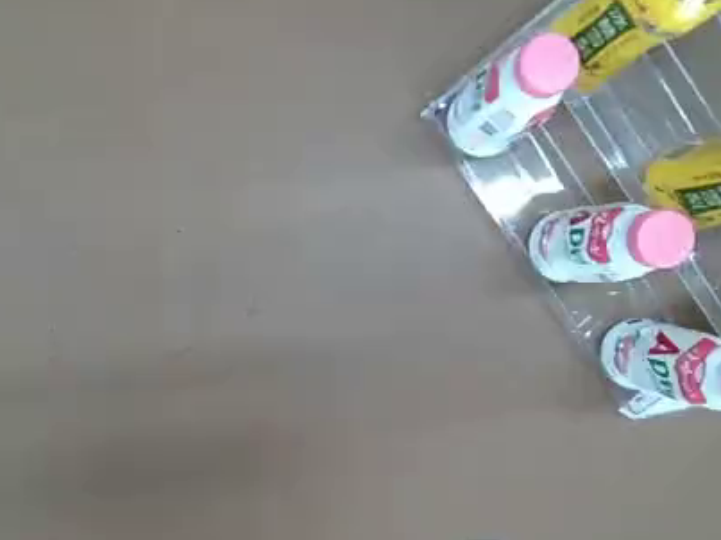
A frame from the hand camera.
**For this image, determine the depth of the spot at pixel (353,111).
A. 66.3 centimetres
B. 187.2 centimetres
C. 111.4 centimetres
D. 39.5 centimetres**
A. 66.3 centimetres

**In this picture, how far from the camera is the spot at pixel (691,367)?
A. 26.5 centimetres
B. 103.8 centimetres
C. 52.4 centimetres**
C. 52.4 centimetres

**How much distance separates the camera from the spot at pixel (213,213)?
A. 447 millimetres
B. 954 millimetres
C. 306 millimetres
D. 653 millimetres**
D. 653 millimetres

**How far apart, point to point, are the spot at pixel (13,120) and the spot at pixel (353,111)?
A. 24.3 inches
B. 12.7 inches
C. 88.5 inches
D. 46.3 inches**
B. 12.7 inches

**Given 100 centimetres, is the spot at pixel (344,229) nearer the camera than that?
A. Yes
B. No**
A. Yes

